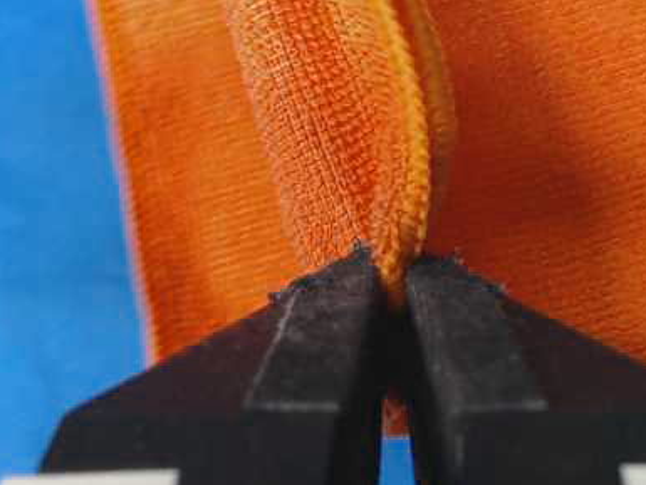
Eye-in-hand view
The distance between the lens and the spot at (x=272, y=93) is 17.9 centimeters.
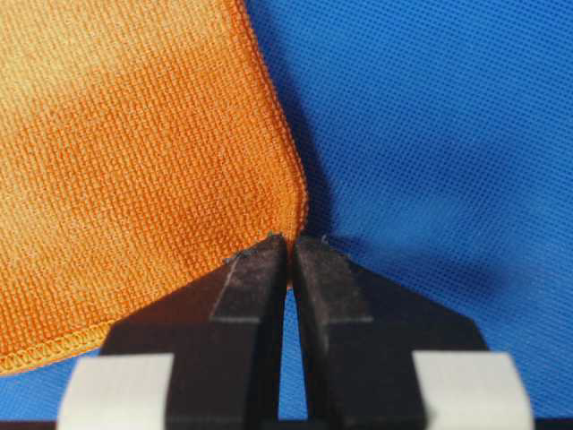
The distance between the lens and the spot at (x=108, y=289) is 16.8 centimeters.
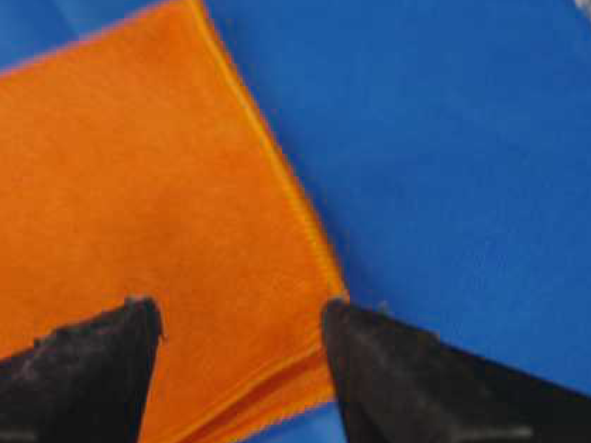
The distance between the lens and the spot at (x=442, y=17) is 33.7 centimeters.
